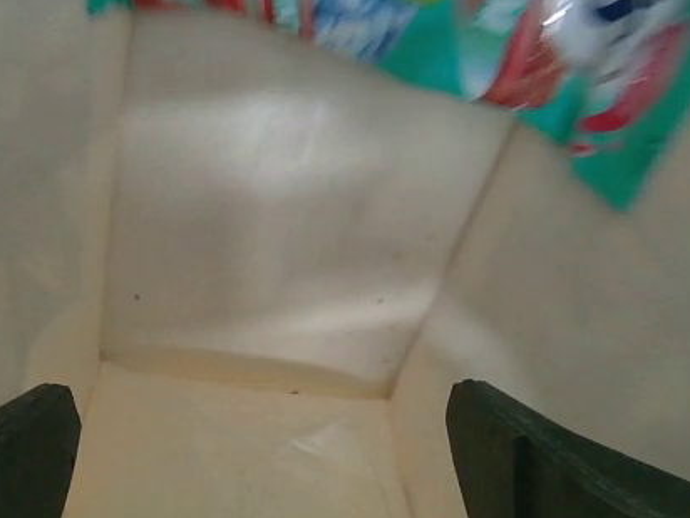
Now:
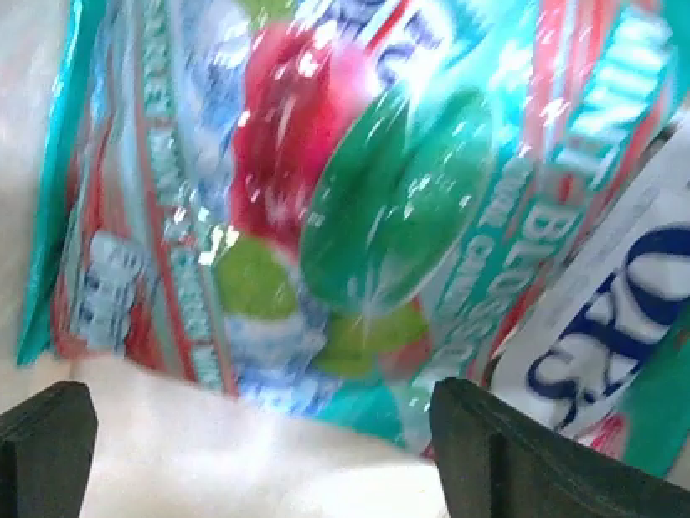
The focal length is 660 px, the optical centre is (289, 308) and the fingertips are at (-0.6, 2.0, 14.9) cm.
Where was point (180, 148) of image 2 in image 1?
out of view
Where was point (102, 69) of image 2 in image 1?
out of view
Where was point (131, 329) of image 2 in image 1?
out of view
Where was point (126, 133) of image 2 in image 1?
out of view
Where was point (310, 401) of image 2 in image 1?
[382, 38]
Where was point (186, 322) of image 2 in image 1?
out of view
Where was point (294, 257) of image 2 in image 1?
out of view
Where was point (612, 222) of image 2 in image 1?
out of view
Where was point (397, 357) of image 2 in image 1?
out of view
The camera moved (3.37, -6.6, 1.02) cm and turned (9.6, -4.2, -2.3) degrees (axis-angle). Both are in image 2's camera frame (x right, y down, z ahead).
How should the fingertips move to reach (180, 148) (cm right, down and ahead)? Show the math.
In image 1: out of view, so can't triangulate
Estimated depth ≈ 13.2 cm
Right of the camera = (x - centre x) · depth / focal length = (180 - 289) · 13.2 / 660 = -2.2 cm
Down from the camera = (y - centre y) · depth / focal length = (148 - 308) · 13.2 / 660 = -3.2 cm
Offset = (right, down, depth) - fingertips = (-2.2, -3.2, 13.2) - (-0.6, 2.0, 14.9) = (-1.6, -5.2, -1.7) cm
Is that point where the fingertips would close? no
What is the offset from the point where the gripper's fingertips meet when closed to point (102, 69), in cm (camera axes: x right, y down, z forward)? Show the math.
In image 1: out of view, so can't triangulate
Estimated depth ≈ 14.5 cm
Right of the camera = (x - centre x) · depth / focal length = (102 - 289) · 14.5 / 660 = -4.1 cm
Down from the camera = (y - centre y) · depth / focal length = (69 - 308) · 14.5 / 660 = -5.3 cm
Offset = (right, down, depth) - fingertips = (-4.1, -5.3, 14.5) - (-0.6, 2.0, 14.9) = (-3.5, -7.3, -0.4) cm
Is that point where the fingertips would close? no
